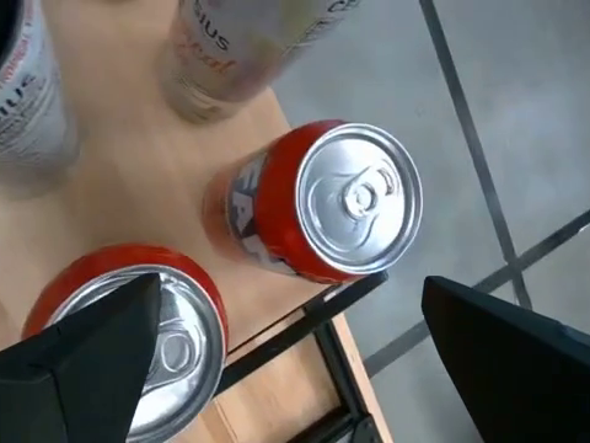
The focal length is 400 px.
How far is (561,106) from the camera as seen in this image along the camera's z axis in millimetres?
2059

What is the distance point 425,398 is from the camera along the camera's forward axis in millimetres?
1713

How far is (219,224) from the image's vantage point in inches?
8.01

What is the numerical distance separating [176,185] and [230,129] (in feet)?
0.162

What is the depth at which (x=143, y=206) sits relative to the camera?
226 millimetres

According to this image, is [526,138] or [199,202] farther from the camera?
[526,138]

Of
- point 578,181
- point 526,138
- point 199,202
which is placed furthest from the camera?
point 578,181

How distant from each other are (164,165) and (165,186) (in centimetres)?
1.2

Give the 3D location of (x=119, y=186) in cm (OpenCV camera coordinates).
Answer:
(-10.0, -2.0, 22.0)

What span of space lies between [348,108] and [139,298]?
1509 mm

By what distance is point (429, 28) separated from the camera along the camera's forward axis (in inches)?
66.26

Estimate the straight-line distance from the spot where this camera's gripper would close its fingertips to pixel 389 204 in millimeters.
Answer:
59

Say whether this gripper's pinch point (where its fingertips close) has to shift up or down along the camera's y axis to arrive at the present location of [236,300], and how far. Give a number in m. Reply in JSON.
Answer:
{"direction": "down", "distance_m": 0.032}

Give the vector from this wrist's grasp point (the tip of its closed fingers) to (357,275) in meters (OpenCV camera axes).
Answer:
(0.020, 0.001, 0.036)

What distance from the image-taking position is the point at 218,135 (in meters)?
0.246

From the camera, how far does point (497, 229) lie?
186.5cm

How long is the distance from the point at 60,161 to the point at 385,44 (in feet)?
5.330

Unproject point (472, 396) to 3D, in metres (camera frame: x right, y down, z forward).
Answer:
(0.038, 0.038, 0.090)

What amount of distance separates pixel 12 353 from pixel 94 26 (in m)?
0.214

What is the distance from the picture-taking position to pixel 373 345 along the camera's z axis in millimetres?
1592

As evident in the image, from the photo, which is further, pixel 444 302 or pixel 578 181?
pixel 578 181

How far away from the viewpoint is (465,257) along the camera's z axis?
1783 millimetres

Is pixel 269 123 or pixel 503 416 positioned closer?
pixel 503 416

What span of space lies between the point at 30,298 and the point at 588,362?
230 mm

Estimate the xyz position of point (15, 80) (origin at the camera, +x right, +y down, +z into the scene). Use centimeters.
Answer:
(-5.8, -2.9, 7.8)

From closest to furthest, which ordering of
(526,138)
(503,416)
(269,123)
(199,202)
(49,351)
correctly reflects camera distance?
(49,351) < (503,416) < (199,202) < (269,123) < (526,138)

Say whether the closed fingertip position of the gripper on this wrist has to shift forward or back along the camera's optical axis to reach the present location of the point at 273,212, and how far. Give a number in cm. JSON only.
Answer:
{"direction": "forward", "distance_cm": 3.4}
